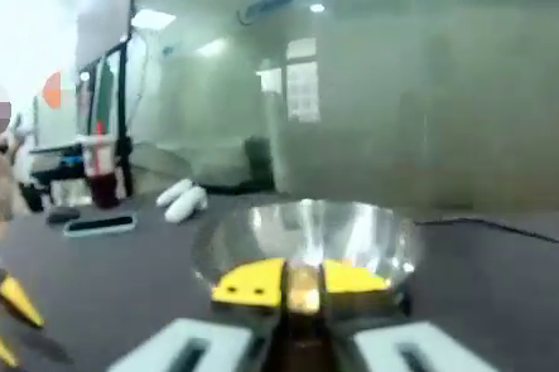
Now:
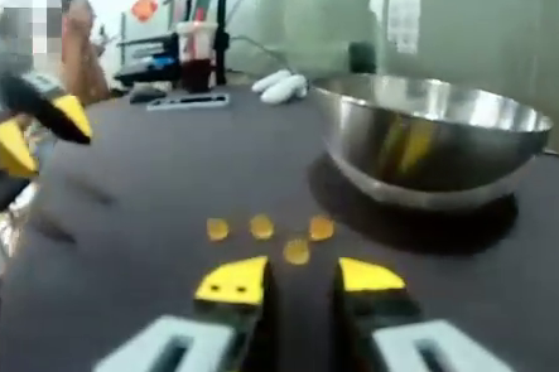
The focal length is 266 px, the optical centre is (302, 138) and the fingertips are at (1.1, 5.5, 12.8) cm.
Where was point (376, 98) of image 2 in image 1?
[256, 235]
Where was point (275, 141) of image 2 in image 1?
[183, 260]
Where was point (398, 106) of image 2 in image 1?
[277, 243]
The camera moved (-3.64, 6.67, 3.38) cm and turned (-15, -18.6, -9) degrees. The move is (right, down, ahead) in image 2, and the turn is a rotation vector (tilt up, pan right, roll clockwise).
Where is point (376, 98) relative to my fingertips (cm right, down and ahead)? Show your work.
Same point in image 1: (256, 235)
Lens distortion: too large to triangulate
Depth ≈ 25.9 cm
Right of the camera ≈ 7.5 cm
Down from the camera ≈ -4.0 cm
From the fingertips = (right, down, depth) - fingertips = (7.5, -4.0, 25.9) - (1.1, 5.5, 12.8) = (6.4, -9.5, 13.1) cm
Is that point where the fingertips would close? no
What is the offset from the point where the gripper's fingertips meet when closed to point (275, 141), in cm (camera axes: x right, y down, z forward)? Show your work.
Same point in image 1: (183, 260)
Lens distortion: too large to triangulate
Depth ≈ 32.8 cm
Right of the camera = (x - centre x) * depth / focal length = (275 - 302) * 32.8 / 266 = -3.3 cm
Down from the camera = (y - centre y) * depth / focal length = (141 - 138) * 32.8 / 266 = 0.4 cm
From the fingertips = (right, down, depth) - fingertips = (-3.3, 0.4, 32.8) - (1.1, 5.5, 12.8) = (-4.4, -5.1, 20.0) cm
Is that point where the fingertips would close? no
